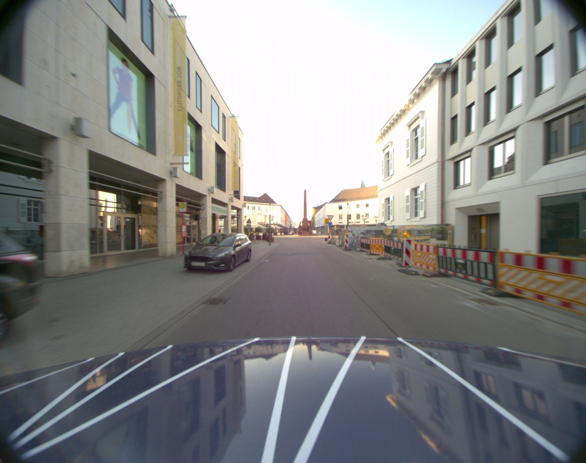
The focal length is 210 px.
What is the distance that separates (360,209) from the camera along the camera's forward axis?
69662 millimetres

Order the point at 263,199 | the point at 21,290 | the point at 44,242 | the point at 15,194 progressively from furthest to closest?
the point at 263,199 → the point at 15,194 → the point at 44,242 → the point at 21,290

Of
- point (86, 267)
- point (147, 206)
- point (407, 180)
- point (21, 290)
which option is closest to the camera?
point (21, 290)

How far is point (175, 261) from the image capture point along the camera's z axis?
433 inches

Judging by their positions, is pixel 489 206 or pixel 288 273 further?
pixel 489 206

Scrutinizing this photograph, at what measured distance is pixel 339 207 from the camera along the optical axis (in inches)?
2918

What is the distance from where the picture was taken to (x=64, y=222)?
6366 millimetres

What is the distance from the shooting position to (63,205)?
635 centimetres

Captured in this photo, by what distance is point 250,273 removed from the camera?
8.59 metres

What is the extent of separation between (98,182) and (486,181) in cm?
2168

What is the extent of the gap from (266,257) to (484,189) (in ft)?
44.3

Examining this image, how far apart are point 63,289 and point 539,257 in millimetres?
17722

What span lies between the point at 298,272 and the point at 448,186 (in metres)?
13.4

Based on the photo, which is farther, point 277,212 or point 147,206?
point 277,212

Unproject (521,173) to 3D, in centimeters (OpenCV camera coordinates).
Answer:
(1078, -284, 977)

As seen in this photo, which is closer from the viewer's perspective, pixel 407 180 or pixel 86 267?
pixel 86 267

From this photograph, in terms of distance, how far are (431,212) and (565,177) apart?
7.59 metres

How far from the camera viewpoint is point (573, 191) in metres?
7.92

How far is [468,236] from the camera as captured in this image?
44.5 ft

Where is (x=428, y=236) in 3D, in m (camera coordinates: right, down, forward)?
(9.55, 0.17, 14.58)

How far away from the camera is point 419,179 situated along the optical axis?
17.3 metres

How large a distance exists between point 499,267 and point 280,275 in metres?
6.24

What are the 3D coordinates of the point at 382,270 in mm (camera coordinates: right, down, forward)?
(3753, 1567, 8697)
